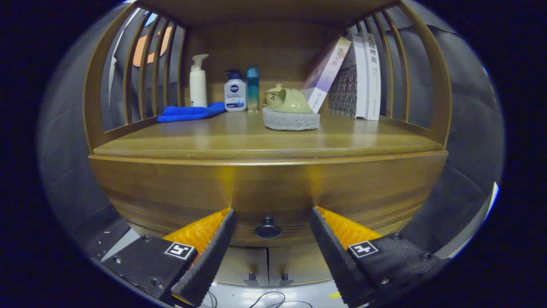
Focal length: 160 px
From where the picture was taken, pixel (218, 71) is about 39.5 centimetres away.
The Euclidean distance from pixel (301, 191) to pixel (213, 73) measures 45.9 centimetres.
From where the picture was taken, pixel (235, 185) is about 12.8 centimetres away.
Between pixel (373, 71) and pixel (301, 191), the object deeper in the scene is pixel (373, 71).
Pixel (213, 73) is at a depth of 39.6 centimetres.
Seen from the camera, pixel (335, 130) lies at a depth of 19.1 centimetres.
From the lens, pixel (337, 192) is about 13.5 centimetres away.
